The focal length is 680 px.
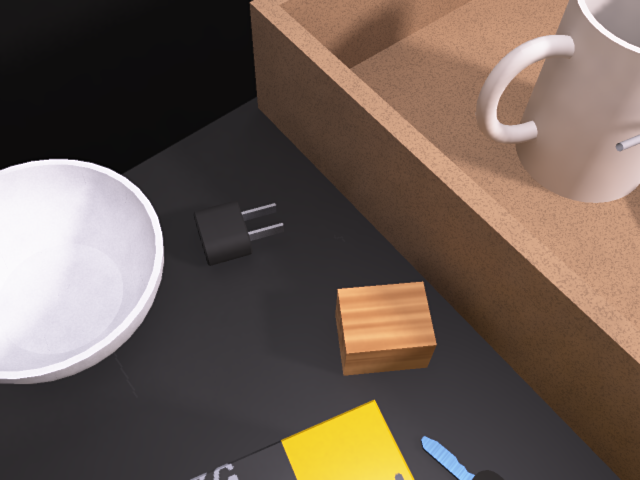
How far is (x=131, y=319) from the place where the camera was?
0.283 m

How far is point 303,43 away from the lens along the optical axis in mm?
322

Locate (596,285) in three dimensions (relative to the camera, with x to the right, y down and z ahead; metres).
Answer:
(0.137, 0.023, 0.339)

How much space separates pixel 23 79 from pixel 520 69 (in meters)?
0.436

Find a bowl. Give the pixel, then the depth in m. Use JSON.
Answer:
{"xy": [72, 267], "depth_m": 0.337}

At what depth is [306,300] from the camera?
33.4cm

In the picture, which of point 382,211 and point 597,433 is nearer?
point 597,433

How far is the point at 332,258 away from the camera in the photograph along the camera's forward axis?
347 millimetres

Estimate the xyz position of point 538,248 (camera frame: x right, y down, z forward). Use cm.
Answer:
(8.5, 0.3, 26.5)

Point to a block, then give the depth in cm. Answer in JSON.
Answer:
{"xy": [384, 328], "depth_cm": 29.8}

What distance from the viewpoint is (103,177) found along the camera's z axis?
32.5cm

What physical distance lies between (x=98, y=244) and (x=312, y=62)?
0.456ft

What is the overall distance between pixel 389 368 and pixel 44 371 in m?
0.147

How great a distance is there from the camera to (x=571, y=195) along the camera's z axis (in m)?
0.363

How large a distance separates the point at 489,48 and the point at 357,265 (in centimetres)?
17.8

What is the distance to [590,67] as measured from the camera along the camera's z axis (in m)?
0.301

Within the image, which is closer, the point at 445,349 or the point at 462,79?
the point at 445,349

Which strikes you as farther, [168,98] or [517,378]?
[168,98]

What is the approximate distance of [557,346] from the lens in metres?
0.277
